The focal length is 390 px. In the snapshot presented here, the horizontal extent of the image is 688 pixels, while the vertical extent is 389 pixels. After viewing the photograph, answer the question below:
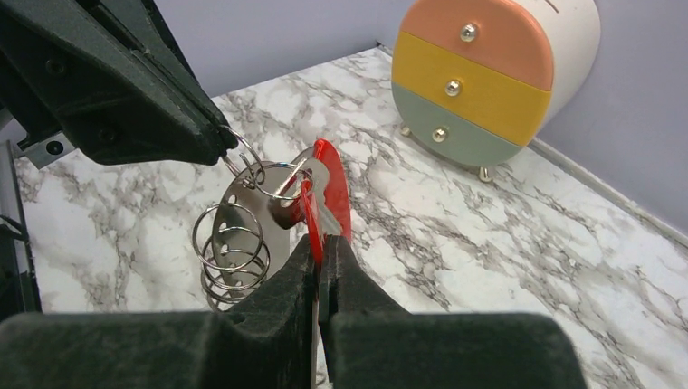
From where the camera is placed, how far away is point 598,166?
0.609m

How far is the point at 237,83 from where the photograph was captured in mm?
783

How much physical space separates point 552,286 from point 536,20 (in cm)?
30.8

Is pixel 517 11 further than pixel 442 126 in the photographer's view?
No

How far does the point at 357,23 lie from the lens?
2.838 ft

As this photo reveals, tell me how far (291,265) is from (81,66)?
112 mm

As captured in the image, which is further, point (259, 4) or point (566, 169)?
point (259, 4)

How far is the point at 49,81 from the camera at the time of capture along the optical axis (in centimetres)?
14.4

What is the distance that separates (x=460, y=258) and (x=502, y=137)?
0.550 feet

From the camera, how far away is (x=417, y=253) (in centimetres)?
49.6

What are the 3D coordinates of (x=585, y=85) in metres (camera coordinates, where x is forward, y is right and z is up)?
(0.574, 0.356, 0.161)

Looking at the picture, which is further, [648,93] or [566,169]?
[566,169]

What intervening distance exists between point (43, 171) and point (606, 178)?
2.803 feet

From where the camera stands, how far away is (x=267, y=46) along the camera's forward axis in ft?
2.538

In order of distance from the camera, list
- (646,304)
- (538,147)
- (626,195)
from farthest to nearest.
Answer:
(538,147) → (626,195) → (646,304)

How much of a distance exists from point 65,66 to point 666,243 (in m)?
0.667

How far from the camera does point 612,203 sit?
57.0 cm

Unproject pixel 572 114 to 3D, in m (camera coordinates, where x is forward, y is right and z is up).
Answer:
(0.607, 0.356, 0.125)

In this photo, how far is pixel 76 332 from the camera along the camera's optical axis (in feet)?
0.108

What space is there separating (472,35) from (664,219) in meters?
0.389

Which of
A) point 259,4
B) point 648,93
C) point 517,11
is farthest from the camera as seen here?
point 259,4

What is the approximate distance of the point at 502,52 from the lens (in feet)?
1.493

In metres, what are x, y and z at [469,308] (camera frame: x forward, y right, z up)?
(0.447, 0.143, -0.131)
